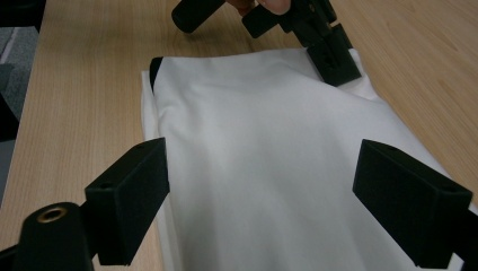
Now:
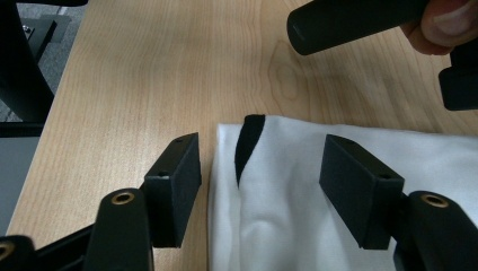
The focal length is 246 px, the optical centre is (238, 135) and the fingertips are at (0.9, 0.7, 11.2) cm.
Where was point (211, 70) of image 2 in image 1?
[135, 48]
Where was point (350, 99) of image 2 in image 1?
[225, 53]
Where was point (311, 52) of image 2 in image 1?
[192, 30]
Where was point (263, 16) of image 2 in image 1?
[167, 15]
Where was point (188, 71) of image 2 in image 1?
[120, 50]
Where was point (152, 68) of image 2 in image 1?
[96, 52]
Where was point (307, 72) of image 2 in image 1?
[198, 42]
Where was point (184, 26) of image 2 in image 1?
[114, 26]
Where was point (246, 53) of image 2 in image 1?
[157, 36]
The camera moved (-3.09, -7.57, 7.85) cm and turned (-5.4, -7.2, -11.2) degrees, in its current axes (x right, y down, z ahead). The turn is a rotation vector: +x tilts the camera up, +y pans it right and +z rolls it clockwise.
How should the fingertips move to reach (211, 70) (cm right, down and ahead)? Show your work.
Match in image 1: (135, 48)
Lens distortion: small
Corrected for the turn = (135, 48) rotated by (5.4, 7.2, 11.2) degrees = (187, 9)
Parallax in y = 9 - 70 = -61 px
Pixels from centre = 9 - 135 = -126 px
Depth = (focal length · move down - pixels from centre · move ahead) / parallax = (246 · (-7.57) - (-126) · 7.85) / (-61) = (-1862.22 - (-989.1)) / (-61) = -873.12 / (-61) = 14.3 cm
Right of the camera = (x - centre x) · depth / focal length = (211 - 238) · 14.3 / 246 = -1.6 cm
Down from the camera = (y - centre y) · depth / focal length = (70 - 135) · 14.3 / 246 = -3.8 cm
From the fingertips = (right, down, depth) - fingertips = (-1.6, -3.8, 14.3) - (0.9, 0.7, 11.2) = (-2.5, -4.5, 3.1) cm
Is that point where the fingertips would close? no
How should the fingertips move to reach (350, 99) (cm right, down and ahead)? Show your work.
Match in image 1: (225, 53)
Lens distortion: small
Corrected for the turn = (225, 53) rotated by (5.4, 7.2, 11.2) degrees = (275, 28)
Parallax in x = 275 - 350 = -75 px
Pixels from centre = 275 - 238 = 37 px
Depth = (focal length · move right - pixels from centre · move ahead) / parallax = (246 · (-3.09) - 37 · 7.85) / (-75) = (-760.14 - 290.45) / (-75) = -1050.59 / (-75) = 14.0 cm
Right of the camera = (x - centre x) · depth / focal length = (350 - 238) · 14.0 / 246 = 6.4 cm
Down from the camera = (y - centre y) · depth / focal length = (99 - 135) · 14.0 / 246 = -2.0 cm
From the fingertips = (right, down, depth) - fingertips = (6.4, -2.0, 14.0) - (0.9, 0.7, 11.2) = (5.5, -2.7, 2.8) cm
Is that point where the fingertips would close? no
